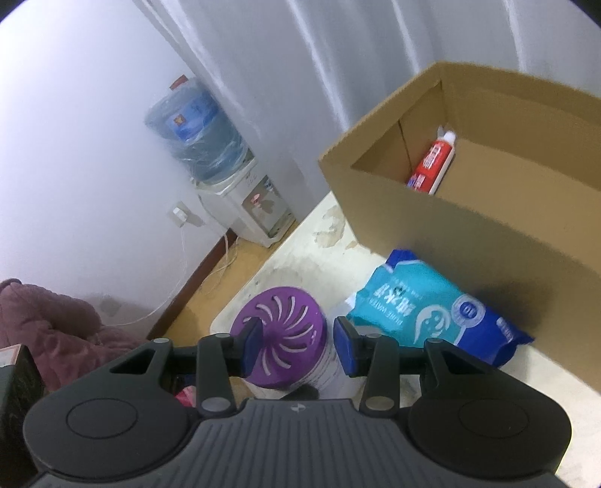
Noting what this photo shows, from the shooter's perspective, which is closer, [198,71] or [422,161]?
[422,161]

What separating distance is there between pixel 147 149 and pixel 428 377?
1138 mm

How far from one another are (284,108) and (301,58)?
0.179 meters

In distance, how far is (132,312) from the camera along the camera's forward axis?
1.130 m

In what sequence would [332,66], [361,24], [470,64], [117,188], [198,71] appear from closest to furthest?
[470,64] < [361,24] < [332,66] < [198,71] < [117,188]

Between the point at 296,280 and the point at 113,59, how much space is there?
3.340 ft

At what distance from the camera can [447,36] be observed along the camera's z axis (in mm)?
299

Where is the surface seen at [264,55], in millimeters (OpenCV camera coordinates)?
(-78, -435, 484)

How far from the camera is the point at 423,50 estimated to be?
35.4 centimetres

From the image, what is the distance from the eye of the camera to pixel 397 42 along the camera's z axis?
14.53 inches

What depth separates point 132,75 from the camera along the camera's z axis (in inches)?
27.97

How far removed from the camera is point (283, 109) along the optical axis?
2.034 ft

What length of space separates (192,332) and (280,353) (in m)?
1.180

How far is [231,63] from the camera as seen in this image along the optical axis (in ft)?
1.835

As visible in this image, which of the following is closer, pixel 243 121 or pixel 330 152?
pixel 330 152

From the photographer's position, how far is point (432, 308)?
15.9 centimetres

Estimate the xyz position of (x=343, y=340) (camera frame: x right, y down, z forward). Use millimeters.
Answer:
(17, 32, 112)
